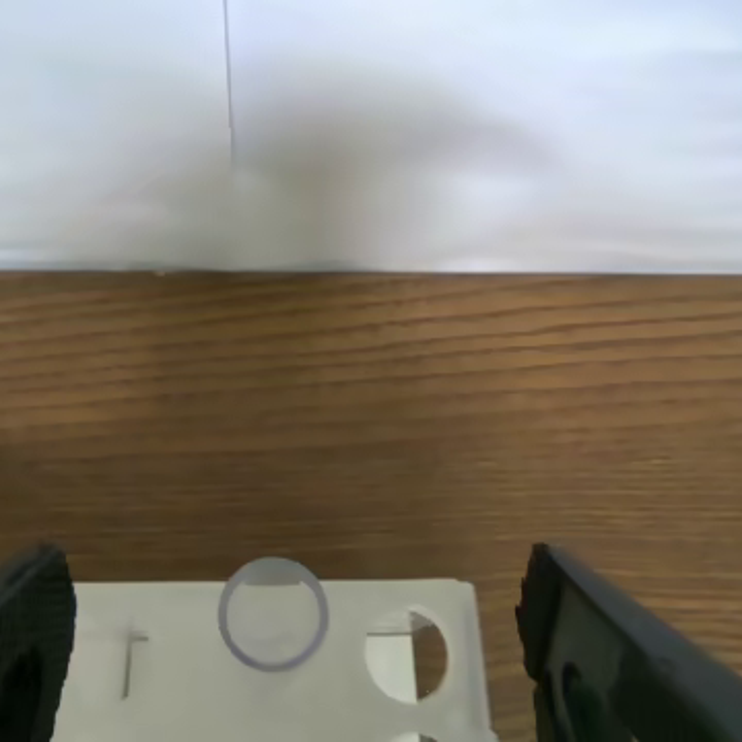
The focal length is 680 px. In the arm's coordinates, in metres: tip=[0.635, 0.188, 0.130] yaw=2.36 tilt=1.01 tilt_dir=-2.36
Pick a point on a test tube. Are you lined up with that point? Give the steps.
Test tube: at (273, 615)
Spot straight below the gripper: (289, 637)
Error right in the picture ~ -0.004 m
Error up in the picture ~ 0.004 m
Picture right, in the arm's axes = (cos(yaw), sin(yaw)) = (cos(2.36), sin(2.36)) = (-0.710, 0.704)
Picture up, in the arm's axes = (-sin(yaw), cos(yaw)) = (-0.704, -0.710)
Move = error right * picture right + error up * picture up = -0.004 * (-0.710, 0.704) + 0.004 * (-0.704, -0.710) = (0.000, -0.006) m
Goal = tip + move = (0.635, 0.188) + (0.000, -0.006) = (0.635, 0.182) m
Length of the move = sqrt(0.000**2 + (-0.006)**2) = 0.006 m
Lined up (within 0.02 m)? 0.006 < 0.02, so yes
